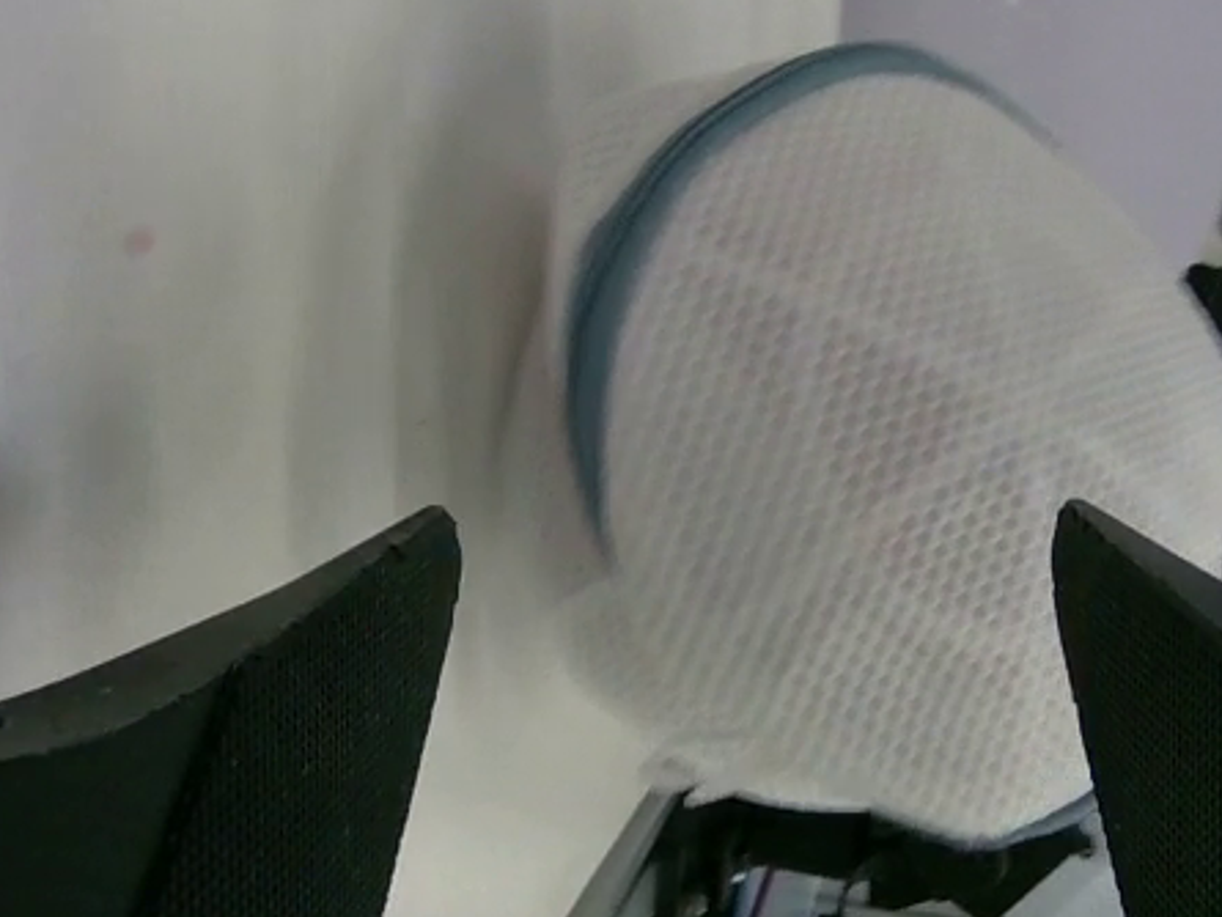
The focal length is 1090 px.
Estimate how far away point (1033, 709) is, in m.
0.192
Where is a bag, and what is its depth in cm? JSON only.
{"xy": [904, 470], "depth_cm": 18.3}
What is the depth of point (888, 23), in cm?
70.5
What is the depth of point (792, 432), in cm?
18.2
